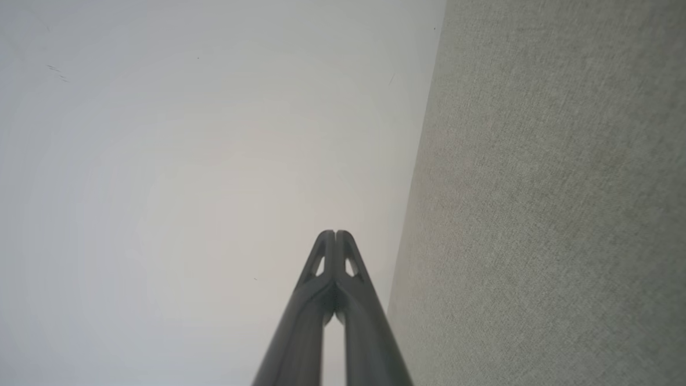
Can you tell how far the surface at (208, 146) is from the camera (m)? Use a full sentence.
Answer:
In camera coordinates, the surface at (208, 146) has a depth of 0.519 m.
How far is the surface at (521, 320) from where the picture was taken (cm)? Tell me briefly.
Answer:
The surface at (521, 320) sits 19.3 cm from the camera.
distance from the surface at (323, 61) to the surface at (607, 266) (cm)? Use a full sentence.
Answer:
The distance from the surface at (323, 61) to the surface at (607, 266) is 47.4 cm.
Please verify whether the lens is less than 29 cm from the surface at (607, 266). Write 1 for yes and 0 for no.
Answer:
1
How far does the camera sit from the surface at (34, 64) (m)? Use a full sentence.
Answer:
In camera coordinates, the surface at (34, 64) has a depth of 0.418 m.
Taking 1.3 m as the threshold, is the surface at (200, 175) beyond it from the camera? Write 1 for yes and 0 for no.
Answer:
0
